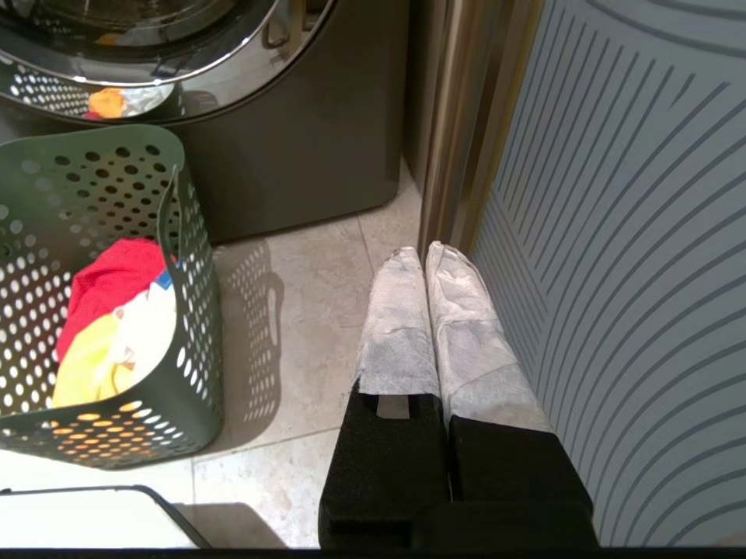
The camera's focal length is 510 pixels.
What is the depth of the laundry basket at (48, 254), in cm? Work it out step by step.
True span: about 39.6 cm
Endpoints: (45, 137), (54, 458)
Apparent span = sqrt((54 - 45)^2 + (458 - 137)^2) = 321 px
Distance = focal length * true span / apparent span = 510 * 39.6 / 321 = 62.9 cm
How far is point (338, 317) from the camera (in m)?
0.846
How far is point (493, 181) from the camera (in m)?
0.418
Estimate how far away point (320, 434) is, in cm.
73.7
